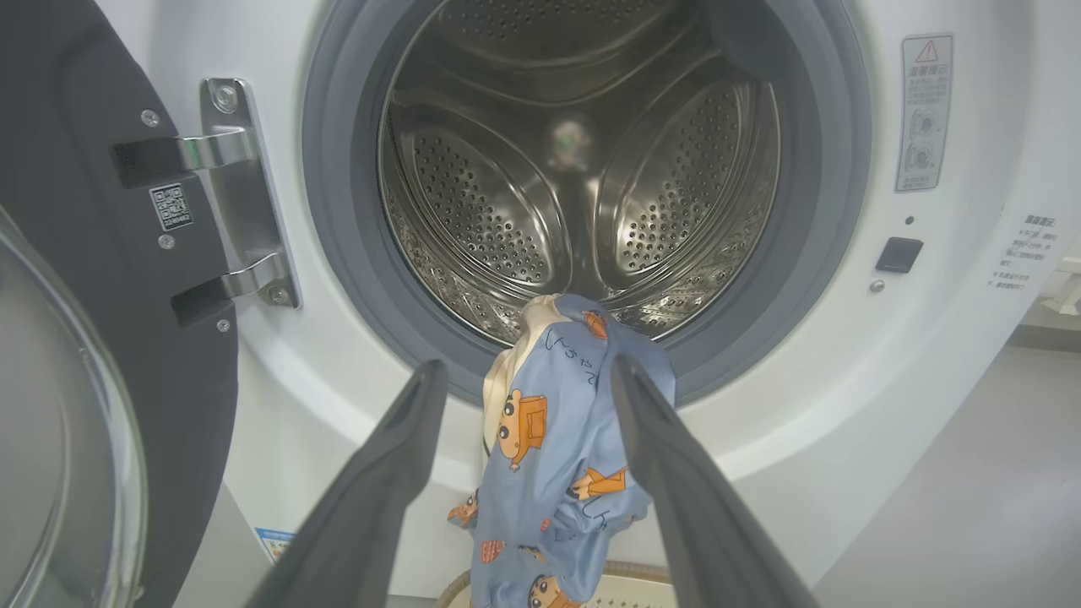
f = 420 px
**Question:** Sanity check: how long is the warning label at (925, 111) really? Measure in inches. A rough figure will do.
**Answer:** The true length of the warning label at (925, 111), not its pixel size, is 3 inches.

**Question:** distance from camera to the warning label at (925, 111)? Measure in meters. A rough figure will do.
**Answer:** The warning label at (925, 111) has a depth from the camera of 0.22 meters.

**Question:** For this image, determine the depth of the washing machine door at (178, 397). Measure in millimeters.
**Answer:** The washing machine door at (178, 397) appears at a camera distance of 225 millimeters.

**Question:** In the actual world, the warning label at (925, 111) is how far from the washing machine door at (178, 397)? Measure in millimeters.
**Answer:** The distance from the warning label at (925, 111) to the washing machine door at (178, 397) is 443 millimeters.

